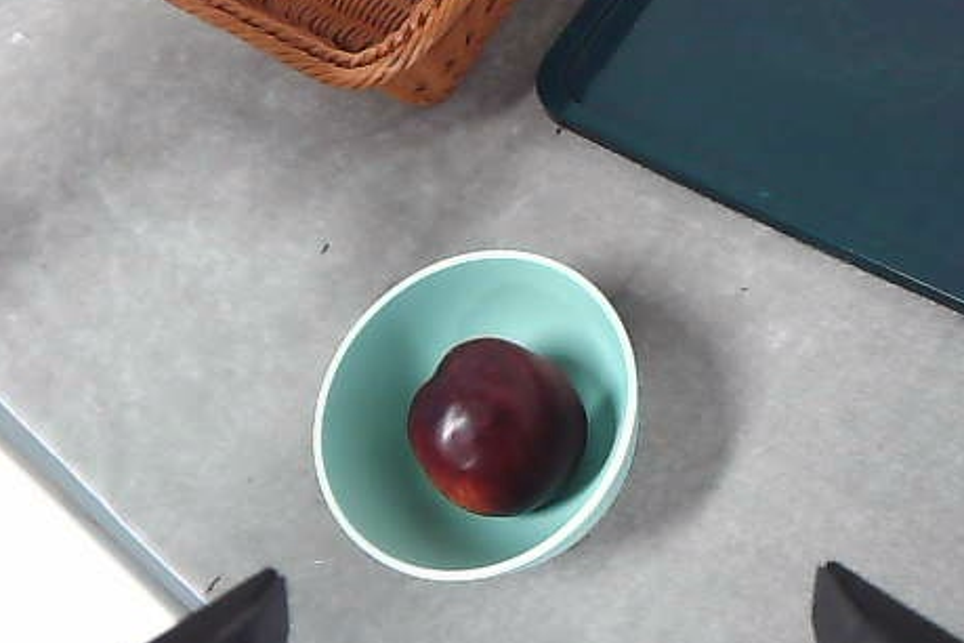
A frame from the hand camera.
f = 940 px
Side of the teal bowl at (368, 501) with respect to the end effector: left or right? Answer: left
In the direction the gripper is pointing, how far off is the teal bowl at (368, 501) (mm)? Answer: 182
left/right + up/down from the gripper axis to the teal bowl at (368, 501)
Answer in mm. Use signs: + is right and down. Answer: -63, 88
